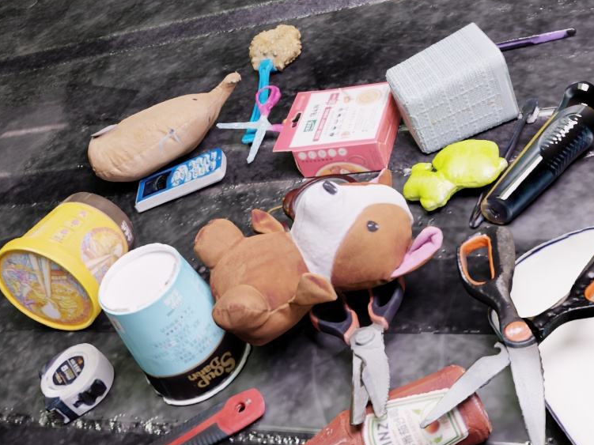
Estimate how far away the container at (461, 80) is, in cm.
78.9
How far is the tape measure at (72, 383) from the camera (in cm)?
70.2
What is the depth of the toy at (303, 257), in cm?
62.3
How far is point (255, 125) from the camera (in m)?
0.91
